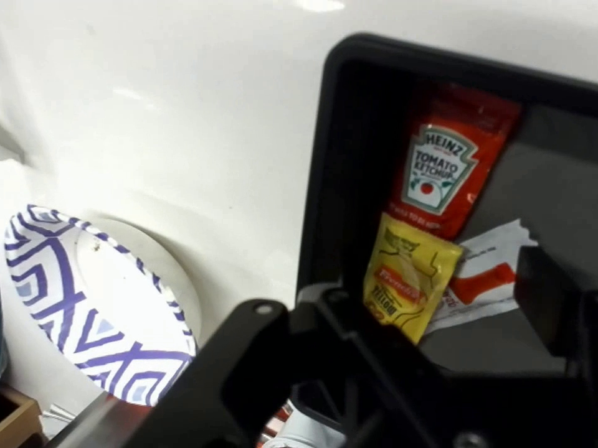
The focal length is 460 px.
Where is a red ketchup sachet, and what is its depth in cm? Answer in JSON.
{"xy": [442, 167], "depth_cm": 17.5}
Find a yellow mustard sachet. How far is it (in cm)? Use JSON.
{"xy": [412, 274], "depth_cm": 20.0}
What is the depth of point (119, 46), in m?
0.220
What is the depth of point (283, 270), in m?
0.251
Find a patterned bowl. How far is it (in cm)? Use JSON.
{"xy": [123, 274], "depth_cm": 31.0}
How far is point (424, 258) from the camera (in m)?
0.193
